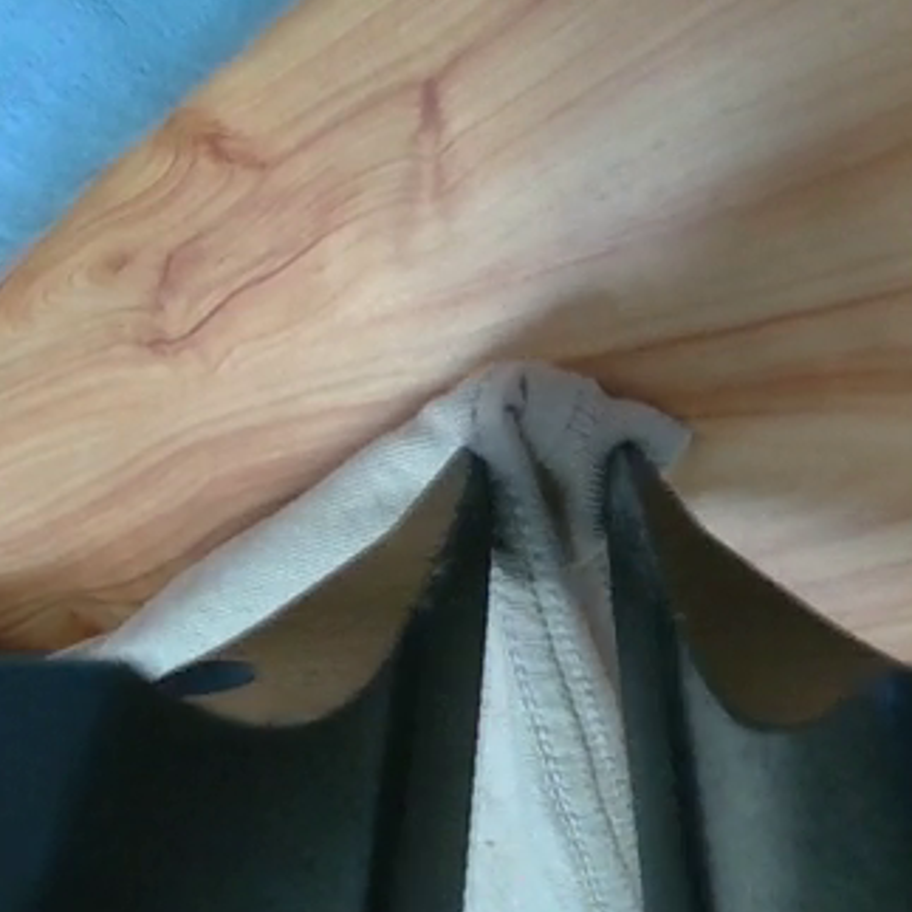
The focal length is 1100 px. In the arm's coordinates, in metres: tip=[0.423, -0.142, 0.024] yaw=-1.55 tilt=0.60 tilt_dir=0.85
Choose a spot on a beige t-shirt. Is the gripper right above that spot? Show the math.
Beige t-shirt: at (552, 786)
Going straight down, the gripper lands at: (549, 477)
Gap right in the image: about 0.004 m
Gap up in the image: about -0.051 m
Image right, in the arm's axes = (cos(yaw), sin(yaw)) = (cos(-1.55), sin(-1.55)) = (0.021, -1.000)
Image up, in the arm's axes = (-sin(yaw), cos(yaw)) = (1.000, 0.021)
Move = gap right * image right + gap up * image up = 0.004 * (0.021, -1.000) + (-0.051) * (1.000, 0.021) = (-0.051, -0.005) m
Goal = tip + move = (0.423, -0.142) + (-0.051, -0.005) = (0.372, -0.147) m
Distance to move = sqrt((-0.051)^2 + (-0.005)^2) = 0.051 m
Lined up (within 0.02 m)? 0.051 >= 0.02, so no
